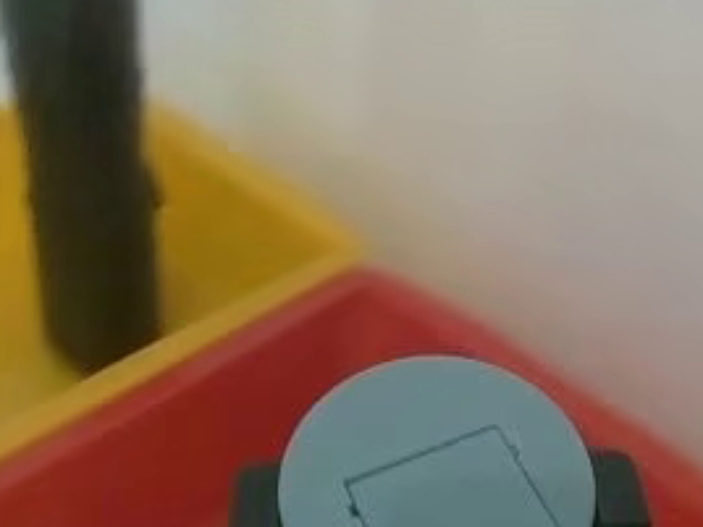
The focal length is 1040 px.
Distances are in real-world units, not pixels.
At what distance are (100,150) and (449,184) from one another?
0.138 metres

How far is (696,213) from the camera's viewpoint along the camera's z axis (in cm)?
33.3

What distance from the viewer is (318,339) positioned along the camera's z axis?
0.353m

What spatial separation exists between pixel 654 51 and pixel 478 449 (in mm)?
203

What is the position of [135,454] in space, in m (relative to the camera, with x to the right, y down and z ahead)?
(-0.065, 0.058, 0.313)

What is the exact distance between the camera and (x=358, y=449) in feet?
0.527

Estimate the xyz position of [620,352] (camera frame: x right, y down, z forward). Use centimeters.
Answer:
(10.0, 3.3, 37.9)

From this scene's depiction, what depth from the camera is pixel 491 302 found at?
417mm

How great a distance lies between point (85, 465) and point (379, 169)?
19.1 centimetres

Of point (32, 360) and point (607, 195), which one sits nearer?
point (607, 195)

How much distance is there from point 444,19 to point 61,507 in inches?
8.44

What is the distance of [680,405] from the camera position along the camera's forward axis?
367mm

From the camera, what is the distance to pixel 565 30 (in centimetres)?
34.4

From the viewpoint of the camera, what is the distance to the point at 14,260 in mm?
456

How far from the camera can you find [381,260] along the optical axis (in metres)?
0.456

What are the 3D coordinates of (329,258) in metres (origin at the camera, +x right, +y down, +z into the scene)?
(-0.008, -0.002, 0.370)

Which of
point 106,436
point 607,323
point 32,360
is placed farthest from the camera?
point 32,360

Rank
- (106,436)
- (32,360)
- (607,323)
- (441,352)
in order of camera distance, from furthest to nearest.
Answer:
(32,360) > (607,323) > (441,352) > (106,436)

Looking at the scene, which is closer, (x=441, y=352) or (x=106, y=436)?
(x=106, y=436)

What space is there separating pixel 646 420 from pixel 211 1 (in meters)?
0.269

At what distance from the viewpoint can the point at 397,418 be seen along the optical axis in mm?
163

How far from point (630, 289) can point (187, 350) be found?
157 millimetres
